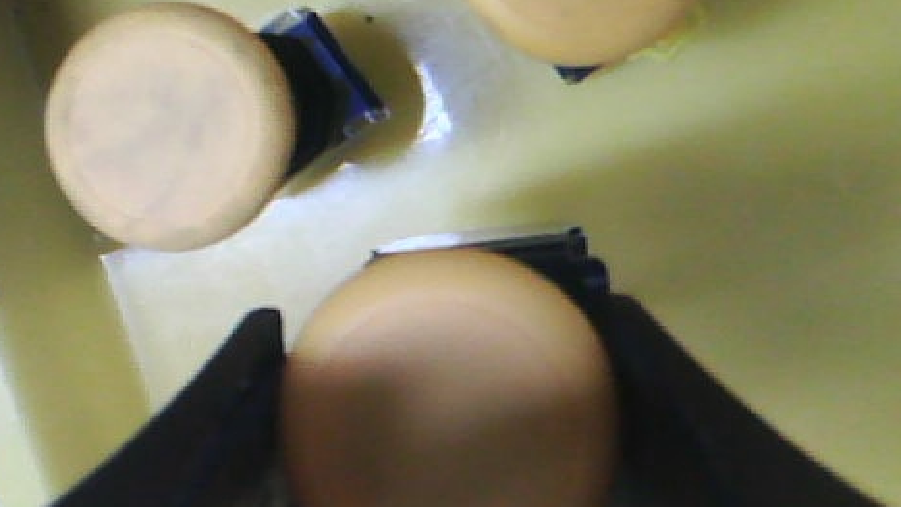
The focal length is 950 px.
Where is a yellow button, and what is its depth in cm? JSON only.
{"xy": [170, 101], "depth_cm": 14.3}
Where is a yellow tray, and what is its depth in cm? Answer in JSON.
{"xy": [817, 187], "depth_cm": 20.5}
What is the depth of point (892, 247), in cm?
20.3
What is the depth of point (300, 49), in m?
0.19
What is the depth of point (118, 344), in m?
0.23
